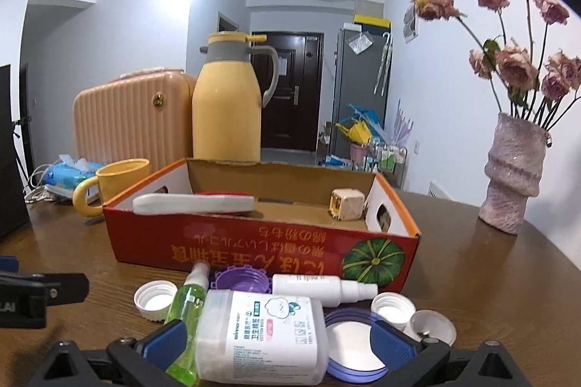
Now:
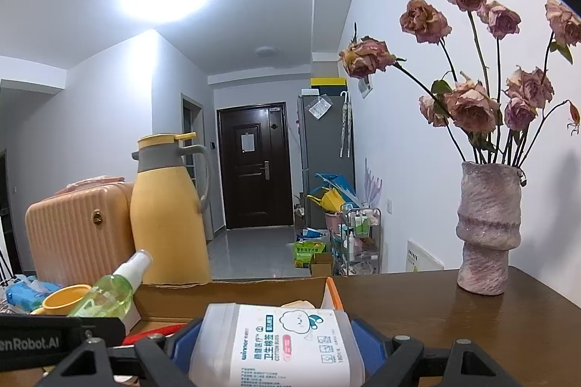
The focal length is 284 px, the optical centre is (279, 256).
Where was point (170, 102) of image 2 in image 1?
[207, 20]
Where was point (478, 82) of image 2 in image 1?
[524, 50]
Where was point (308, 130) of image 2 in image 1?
[345, 63]
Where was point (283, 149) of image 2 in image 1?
[315, 78]
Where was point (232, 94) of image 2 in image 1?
[270, 19]
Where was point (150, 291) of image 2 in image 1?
[208, 167]
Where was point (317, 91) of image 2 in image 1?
[359, 27]
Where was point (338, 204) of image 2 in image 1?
[366, 137]
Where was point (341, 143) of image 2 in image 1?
[377, 80]
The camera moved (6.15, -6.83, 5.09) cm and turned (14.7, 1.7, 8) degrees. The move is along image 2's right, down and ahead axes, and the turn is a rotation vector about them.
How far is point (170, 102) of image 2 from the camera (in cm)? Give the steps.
Same point in image 1: (207, 20)
Lens distortion: too large to triangulate
Estimated depth: about 273.2 cm
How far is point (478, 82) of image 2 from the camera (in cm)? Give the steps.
Same point in image 1: (524, 50)
Lens distortion: too large to triangulate
Estimated depth: about 23.4 cm
